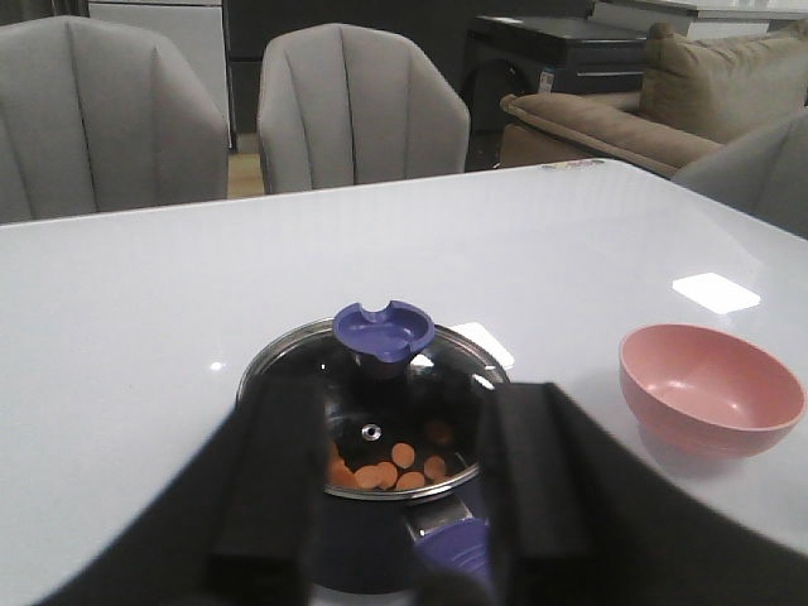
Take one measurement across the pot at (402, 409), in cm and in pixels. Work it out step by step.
Physical size ≈ 14.5 cm
Edge pixels: (342, 311), (442, 556)
Apparent size = √((442 − 342)² + (556 − 311)²) = 265 px
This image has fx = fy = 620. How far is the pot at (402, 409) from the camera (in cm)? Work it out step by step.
Distance from the camera = focal length × physical size ÷ apparent size = 620 × 14.5 ÷ 265 = 33.9 cm
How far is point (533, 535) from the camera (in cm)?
8.5
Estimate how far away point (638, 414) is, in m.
0.465
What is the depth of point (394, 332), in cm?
37.3
